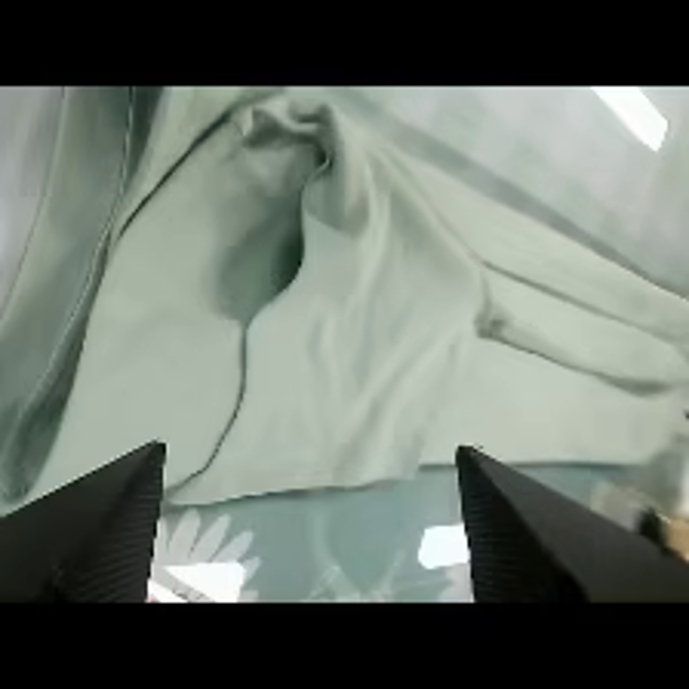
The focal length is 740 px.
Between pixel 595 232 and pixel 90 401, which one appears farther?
pixel 595 232

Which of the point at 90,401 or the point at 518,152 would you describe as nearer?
the point at 90,401

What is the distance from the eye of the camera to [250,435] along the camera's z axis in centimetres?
34.3

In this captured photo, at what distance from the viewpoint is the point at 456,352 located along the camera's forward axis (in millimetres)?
447

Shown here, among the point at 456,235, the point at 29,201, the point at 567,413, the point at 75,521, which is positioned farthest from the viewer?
the point at 567,413

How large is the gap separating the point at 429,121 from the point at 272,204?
102 millimetres

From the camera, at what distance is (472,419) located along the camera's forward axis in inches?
19.08

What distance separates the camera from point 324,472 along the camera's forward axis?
0.389 m

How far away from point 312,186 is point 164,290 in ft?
0.275

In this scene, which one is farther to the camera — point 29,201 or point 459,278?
point 459,278

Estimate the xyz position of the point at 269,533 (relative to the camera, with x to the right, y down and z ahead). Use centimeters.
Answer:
(-2.6, 8.9, 37.2)

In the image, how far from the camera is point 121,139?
0.255 meters

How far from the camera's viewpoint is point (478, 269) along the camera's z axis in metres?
0.439

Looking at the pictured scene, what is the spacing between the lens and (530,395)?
0.535 metres

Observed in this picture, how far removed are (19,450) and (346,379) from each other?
168 mm

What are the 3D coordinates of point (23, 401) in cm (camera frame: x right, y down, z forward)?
(-10.5, 1.6, 26.2)

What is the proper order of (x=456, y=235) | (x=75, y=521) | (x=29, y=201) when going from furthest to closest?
(x=456, y=235)
(x=29, y=201)
(x=75, y=521)

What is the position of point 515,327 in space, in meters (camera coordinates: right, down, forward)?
(0.129, -0.019, 0.490)

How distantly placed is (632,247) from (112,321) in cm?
45.0

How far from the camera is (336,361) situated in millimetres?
372

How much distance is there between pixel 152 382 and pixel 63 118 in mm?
106

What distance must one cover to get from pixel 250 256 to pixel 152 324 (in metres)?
0.053

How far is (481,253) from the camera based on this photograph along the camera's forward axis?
0.436 metres
